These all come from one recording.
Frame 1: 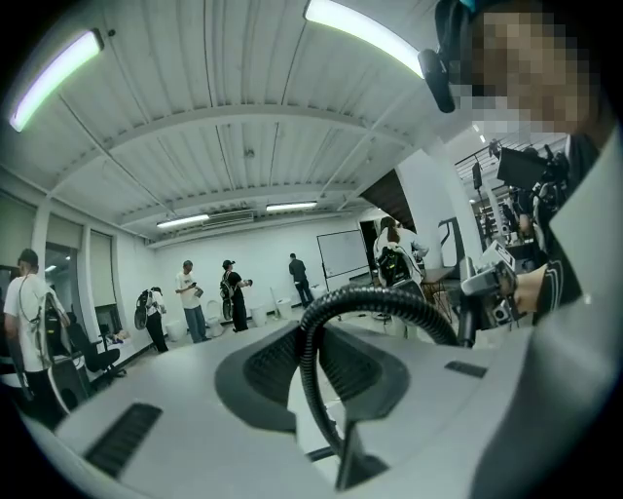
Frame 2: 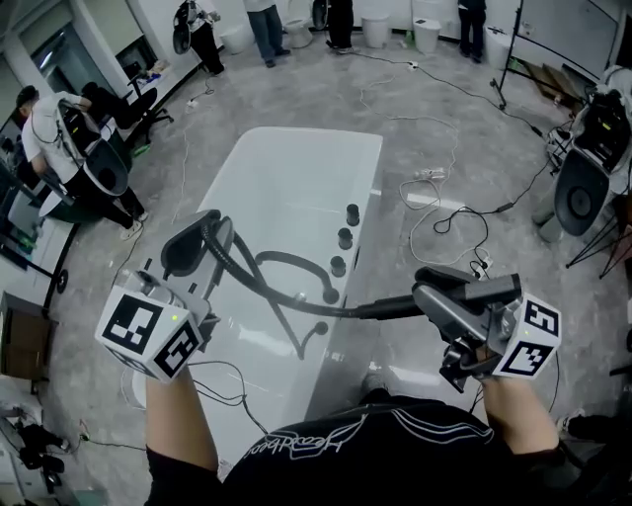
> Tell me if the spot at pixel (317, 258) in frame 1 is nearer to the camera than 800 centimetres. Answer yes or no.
Yes.
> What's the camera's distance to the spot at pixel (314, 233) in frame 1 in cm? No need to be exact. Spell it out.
Four hundred thirty-seven centimetres.
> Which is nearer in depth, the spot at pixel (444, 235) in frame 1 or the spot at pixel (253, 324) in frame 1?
The spot at pixel (444, 235) in frame 1.
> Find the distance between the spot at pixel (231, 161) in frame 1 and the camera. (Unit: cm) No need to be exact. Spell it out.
One hundred seventy-six centimetres.
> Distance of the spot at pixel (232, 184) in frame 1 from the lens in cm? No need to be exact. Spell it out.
Two hundred twenty-nine centimetres.
